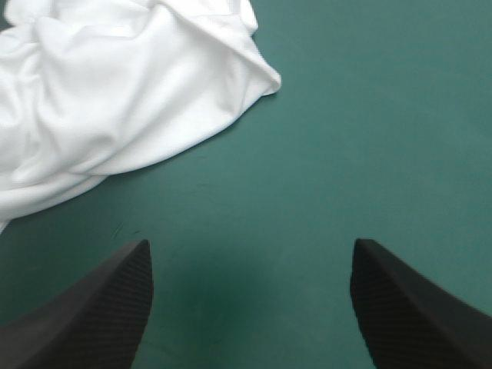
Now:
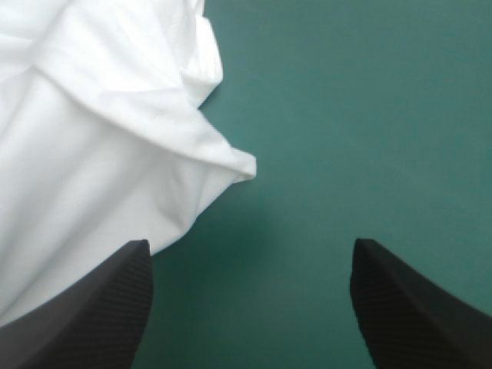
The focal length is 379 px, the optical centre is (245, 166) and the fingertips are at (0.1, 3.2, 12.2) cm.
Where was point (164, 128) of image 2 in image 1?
[226, 34]
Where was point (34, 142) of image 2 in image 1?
[156, 39]
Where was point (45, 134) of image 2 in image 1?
[162, 36]
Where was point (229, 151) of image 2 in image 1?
[263, 60]
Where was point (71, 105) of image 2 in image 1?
[177, 21]
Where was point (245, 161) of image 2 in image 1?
[273, 71]
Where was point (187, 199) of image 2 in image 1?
[238, 90]
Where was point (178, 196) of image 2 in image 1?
[232, 89]
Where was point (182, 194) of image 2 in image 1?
[234, 87]
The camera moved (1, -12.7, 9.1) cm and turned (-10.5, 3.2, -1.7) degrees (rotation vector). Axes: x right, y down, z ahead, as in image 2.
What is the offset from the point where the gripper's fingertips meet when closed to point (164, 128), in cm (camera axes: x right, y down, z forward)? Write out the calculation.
Same point in image 1: (226, 34)
Lens distortion: small
With the camera's turn undone = (226, 34) rotated by (10.5, -3.2, 1.7) degrees = (207, -52)
Disparity in y = -52 − 128 = -180 px
Pixels from centre = -52 − 166 = -218 px
Depth = (focal length × move down − pixels from centre × move ahead) ÷ disparity = (379 × (-12.7) − (-218) × 9.1) ÷ (-180) = (-4813.3 − (-1983.8)) ÷ (-180) = -2829.5 ÷ (-180) = 15.7 cm
Right of the camera = (x − centre x) × depth ÷ focal length = (164 − 245) × 15.7 ÷ 379 = -3.4 cm
Down from the camera = (y − centre y) × depth ÷ focal length = (128 − 166) × 15.7 ÷ 379 = -1.6 cm
Offset = (right, down, depth) − fingertips = (-3.4, -1.6, 15.7) − (0.1, 3.2, 12.2) = (-3.5, -4.8, 3.5) cm
Between the fingers? no
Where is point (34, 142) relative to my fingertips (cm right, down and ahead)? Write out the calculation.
Same point in image 1: (156, 39)
Lens distortion: small
With the camera's turn undone = (156, 39) rotated by (10.5, -3.2, 1.7) degrees = (130, -50)
Disparity in y = -50 − 142 = -192 px
Pixels from centre = -50 − 166 = -216 px
Depth = (focal length × move down − pixels from centre × move ahead) ÷ disparity = (379 × (-12.7) − (-216) × 9.1) ÷ (-192) = (-4813.3 − (-1965.6)) ÷ (-192) = -2847.7 ÷ (-192) = 14.8 cm
Right of the camera = (x − centre x) × depth ÷ focal length = (34 − 245) × 14.8 ÷ 379 = -8.2 cm
Down from the camera = (y − centre y) × depth ÷ focal length = (142 − 166) × 14.8 ÷ 379 = -0.9 cm
Offset = (right, down, depth) − fingertips = (-8.2, -0.9, 14.8) − (0.1, 3.2, 12.2) = (-8.3, -4.1, 2.6) cm
Between the fingers? no
